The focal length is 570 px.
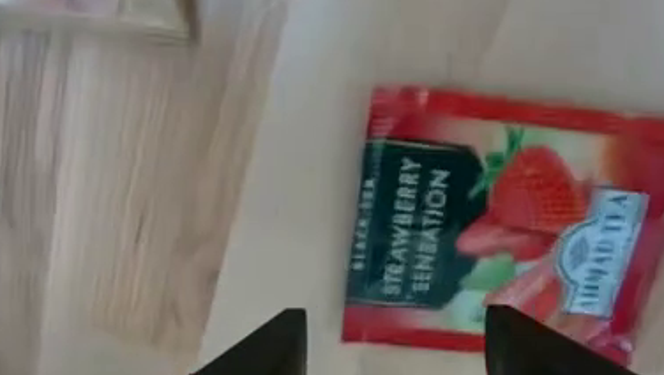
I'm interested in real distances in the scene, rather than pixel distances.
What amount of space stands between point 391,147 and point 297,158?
2.2 cm

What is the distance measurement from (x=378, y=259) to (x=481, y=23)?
5.8cm

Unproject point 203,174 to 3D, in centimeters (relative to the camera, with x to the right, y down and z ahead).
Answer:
(-3.0, -0.3, 13.7)

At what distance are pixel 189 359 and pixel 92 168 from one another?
0.057 metres

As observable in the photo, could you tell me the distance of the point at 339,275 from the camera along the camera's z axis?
0.473 ft

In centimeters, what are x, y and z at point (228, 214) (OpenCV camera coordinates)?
(-2.5, 0.7, 14.0)

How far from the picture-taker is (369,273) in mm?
142

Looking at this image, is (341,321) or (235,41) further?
(341,321)

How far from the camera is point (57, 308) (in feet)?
0.498

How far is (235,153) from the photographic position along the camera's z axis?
13.5 cm

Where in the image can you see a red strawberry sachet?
(523, 216)

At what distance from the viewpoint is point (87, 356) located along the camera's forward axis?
0.157 metres

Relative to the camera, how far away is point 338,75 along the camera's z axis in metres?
0.128

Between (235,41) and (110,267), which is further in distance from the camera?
(110,267)

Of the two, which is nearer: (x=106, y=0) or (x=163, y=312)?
(x=106, y=0)

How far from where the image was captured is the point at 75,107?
0.133 m

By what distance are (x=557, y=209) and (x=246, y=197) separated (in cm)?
7.4

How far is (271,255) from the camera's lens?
0.143 meters
